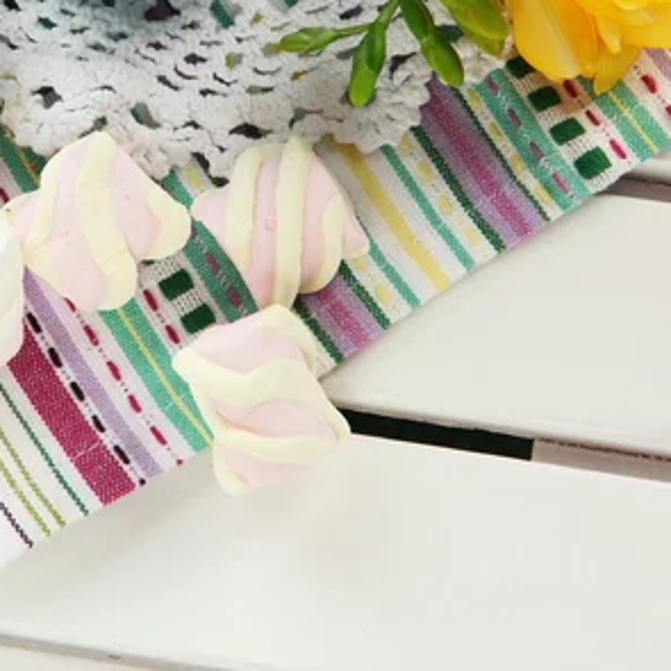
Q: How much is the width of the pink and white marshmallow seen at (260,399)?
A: approximately 2.8 centimetres
